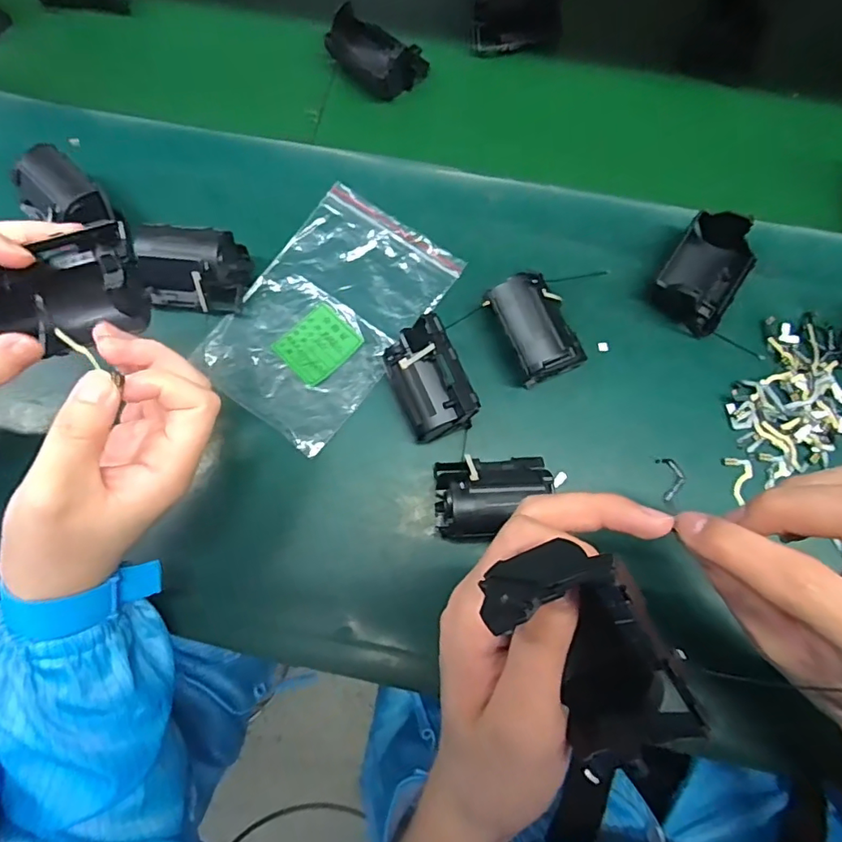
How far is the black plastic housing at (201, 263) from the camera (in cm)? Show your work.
Edge pixels: (138, 268), (254, 268)
True size ≈ 8.0 cm
Apparent size = 254 - 138 = 116 px
Focal length ≈ 530 px
Distance = focal length × true size / apparent size = 530 × 8.0 / 116 = 36.6 cm
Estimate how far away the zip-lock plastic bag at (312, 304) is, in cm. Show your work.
Edge pixels: (401, 222), (250, 413)
True size ≈ 17.4 cm
Apparent size = √((401 - 250)² + (413 - 222)²) = 243 px
Distance = focal length × true size / apparent size = 530 × 17.4 / 243 = 38.0 cm
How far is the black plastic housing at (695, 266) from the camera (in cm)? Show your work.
Edge pixels: (742, 215), (673, 321)
True size ≈ 8.7 cm
Apparent size = √((742 - 673)² + (321 - 215)²) = 126 px
Distance = focal length × true size / apparent size = 530 × 8.7 / 126 = 36.6 cm
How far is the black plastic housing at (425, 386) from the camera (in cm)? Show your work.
Edge pixels: (416, 320), (468, 429)
True size ≈ 7.8 cm
Apparent size = √((468 - 416)² + (429 - 320)²) = 121 px
Distance = focal length × true size / apparent size = 530 × 7.8 / 121 = 34.2 cm
